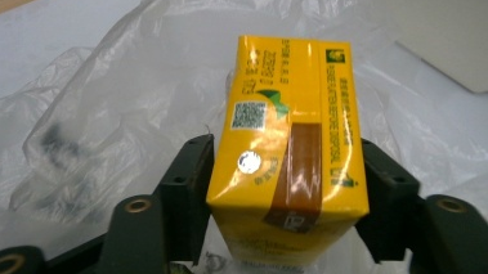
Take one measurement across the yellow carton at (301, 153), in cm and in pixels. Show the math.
True size ≈ 3.6 cm
Opposite edges: (219, 148), (362, 157)
Size in pixels = √((362 - 219)² + (157 - 148)²) = 143 px
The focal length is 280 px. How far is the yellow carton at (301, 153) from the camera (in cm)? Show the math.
Depth = focal length · true size / size in pixels = 280 · 3.6 / 143 = 7.0 cm
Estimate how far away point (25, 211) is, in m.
0.17
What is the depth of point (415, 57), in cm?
23.8
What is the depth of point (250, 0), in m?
0.27
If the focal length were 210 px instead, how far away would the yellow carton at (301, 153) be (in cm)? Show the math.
Depth = focal length · true size / size in pixels = 210 · 3.6 / 143 = 5.3 cm
